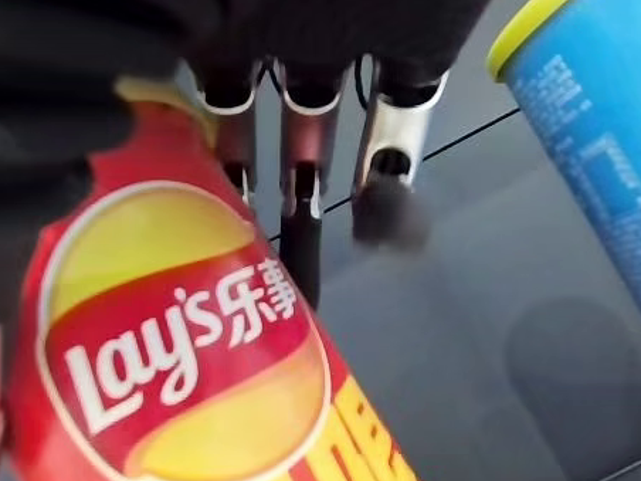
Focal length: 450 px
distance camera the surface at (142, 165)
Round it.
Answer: 8 centimeters
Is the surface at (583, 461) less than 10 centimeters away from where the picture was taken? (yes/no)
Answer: no
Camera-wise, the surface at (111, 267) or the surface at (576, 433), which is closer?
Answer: the surface at (111, 267)
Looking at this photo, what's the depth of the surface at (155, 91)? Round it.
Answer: 10 centimeters
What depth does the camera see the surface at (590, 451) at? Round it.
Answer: 22 centimeters
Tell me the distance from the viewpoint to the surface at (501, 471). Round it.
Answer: 22 centimeters
